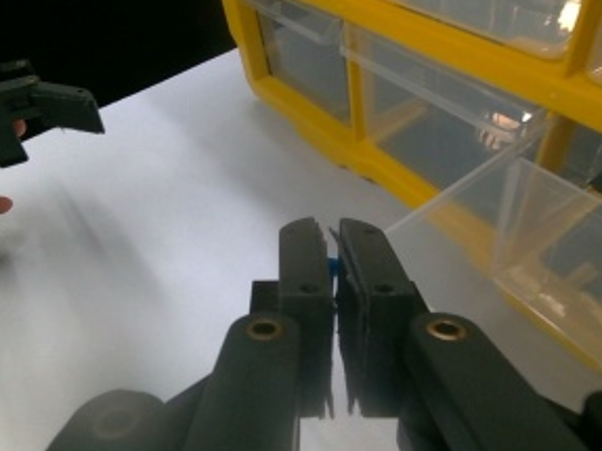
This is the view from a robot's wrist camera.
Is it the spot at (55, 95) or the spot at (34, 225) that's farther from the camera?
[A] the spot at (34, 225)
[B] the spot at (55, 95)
A
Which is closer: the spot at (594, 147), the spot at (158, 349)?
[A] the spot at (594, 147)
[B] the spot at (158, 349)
A
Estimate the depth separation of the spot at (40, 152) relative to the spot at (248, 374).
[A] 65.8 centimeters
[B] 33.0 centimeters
B
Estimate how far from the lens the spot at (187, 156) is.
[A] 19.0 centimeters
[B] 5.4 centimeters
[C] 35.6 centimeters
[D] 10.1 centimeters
C
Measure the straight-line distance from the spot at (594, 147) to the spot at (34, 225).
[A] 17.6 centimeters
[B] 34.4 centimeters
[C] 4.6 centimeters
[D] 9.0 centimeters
B
